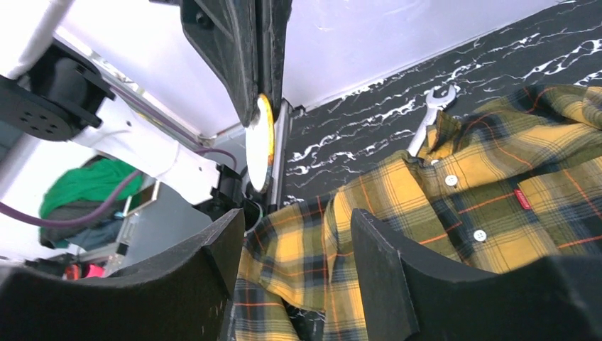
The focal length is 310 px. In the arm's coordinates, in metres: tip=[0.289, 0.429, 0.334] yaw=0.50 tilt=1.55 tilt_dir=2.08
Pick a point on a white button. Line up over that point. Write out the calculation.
White button: pixel (479, 234)
Spot straight below the gripper: (285, 210)
Offset right in the picture: about 0.085 m
Offset up in the picture: about 0.079 m, ignoring height (the point only appears below the landing spot because of the viewpoint)
Picture right, in the arm's axes = (cos(yaw), sin(yaw)) = (cos(0.50), sin(0.50)) = (0.878, 0.479)
Picture up, in the arm's axes = (-sin(yaw), cos(yaw)) = (-0.479, 0.878)
Move = offset right * picture right + offset up * picture up = 0.085 * (0.878, 0.479) + 0.079 * (-0.479, 0.878) = (0.037, 0.110) m
New position = tip + move = (0.289, 0.429) + (0.037, 0.110) = (0.326, 0.539) m
Length of the move = sqrt(0.037^2 + 0.110^2) = 0.116 m
Lined up already (within 0.02 m)? 0.116 >= 0.02, so no
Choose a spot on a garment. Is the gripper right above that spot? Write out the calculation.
Garment: pixel (519, 153)
Spot straight below the gripper: (285, 210)
Offset right in the picture: about 0.153 m
Offset up in the picture: about 0.144 m
Picture right, in the arm's axes = (cos(yaw), sin(yaw)) = (cos(0.50), sin(0.50)) = (0.878, 0.479)
Picture up, in the arm's axes = (-sin(yaw), cos(yaw)) = (-0.479, 0.878)
Move = offset right * picture right + offset up * picture up = 0.153 * (0.878, 0.479) + 0.144 * (-0.479, 0.878) = (0.065, 0.200) m
New position = tip + move = (0.289, 0.429) + (0.065, 0.200) = (0.354, 0.629) m
Length of the move = sqrt(0.065^2 + 0.200^2) = 0.210 m
Lined up (within 0.02 m)? 0.210 >= 0.02, so no
